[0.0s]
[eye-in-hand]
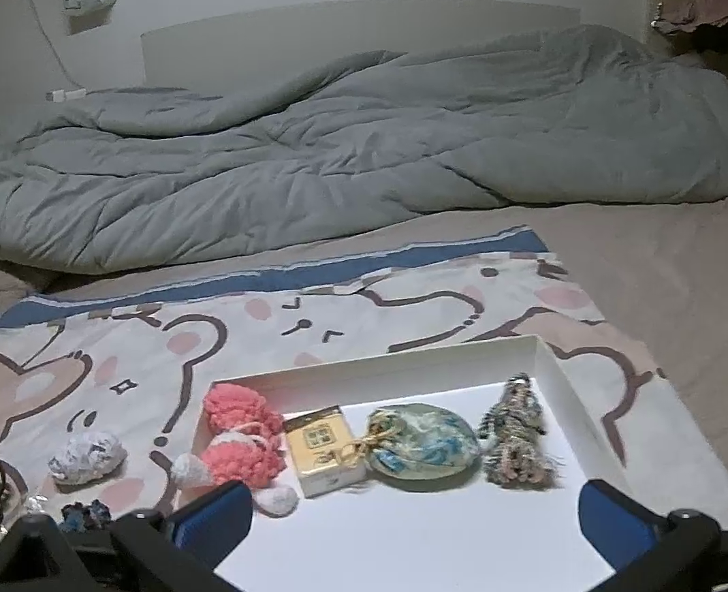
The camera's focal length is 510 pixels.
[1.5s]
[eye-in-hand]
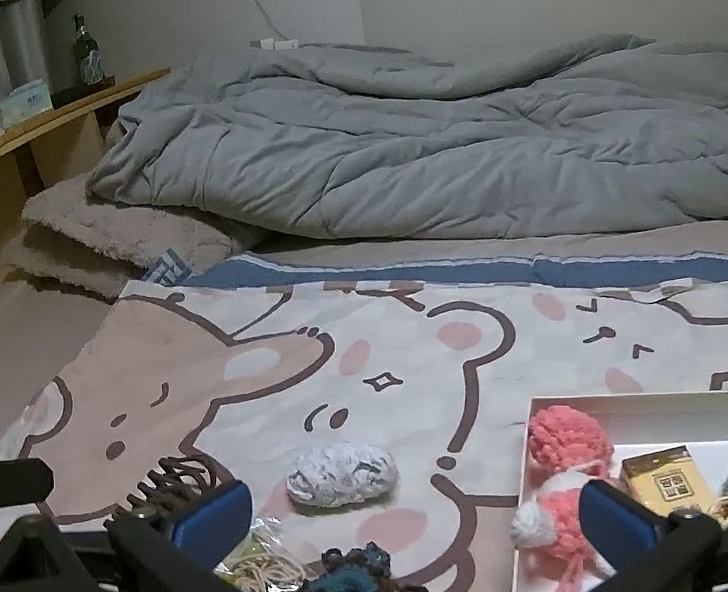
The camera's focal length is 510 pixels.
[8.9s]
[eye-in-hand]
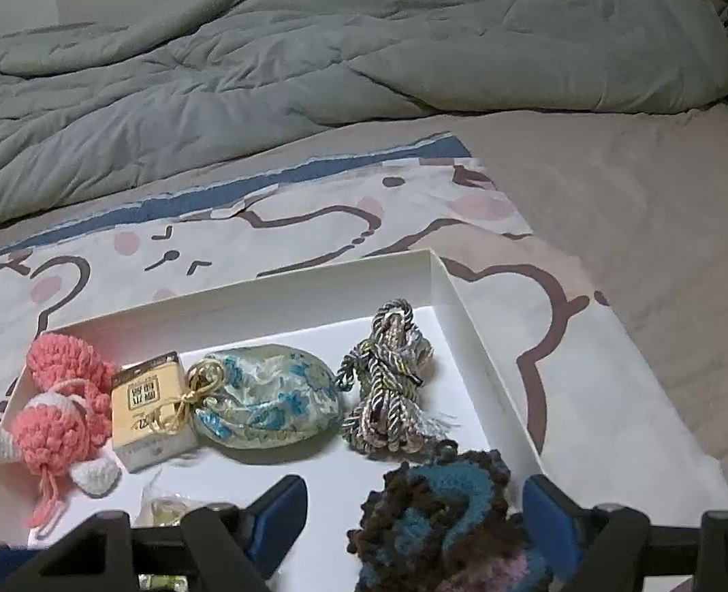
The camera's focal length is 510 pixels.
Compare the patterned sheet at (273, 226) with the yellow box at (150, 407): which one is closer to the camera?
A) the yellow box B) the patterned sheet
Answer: A
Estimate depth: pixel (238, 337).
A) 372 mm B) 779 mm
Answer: A
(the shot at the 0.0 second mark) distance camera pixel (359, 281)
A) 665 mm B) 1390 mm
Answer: A
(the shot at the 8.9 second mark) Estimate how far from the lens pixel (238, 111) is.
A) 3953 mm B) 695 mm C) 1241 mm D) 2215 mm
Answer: B
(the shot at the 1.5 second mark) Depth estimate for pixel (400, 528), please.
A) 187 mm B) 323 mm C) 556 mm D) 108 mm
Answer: B
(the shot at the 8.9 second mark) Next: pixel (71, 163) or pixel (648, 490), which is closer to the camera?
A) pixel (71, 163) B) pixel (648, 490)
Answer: B
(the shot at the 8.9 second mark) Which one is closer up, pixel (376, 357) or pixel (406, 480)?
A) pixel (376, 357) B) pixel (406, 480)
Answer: B
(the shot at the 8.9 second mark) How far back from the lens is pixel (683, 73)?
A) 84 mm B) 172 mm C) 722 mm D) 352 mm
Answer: C
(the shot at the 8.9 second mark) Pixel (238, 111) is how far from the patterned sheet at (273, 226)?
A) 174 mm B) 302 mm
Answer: B
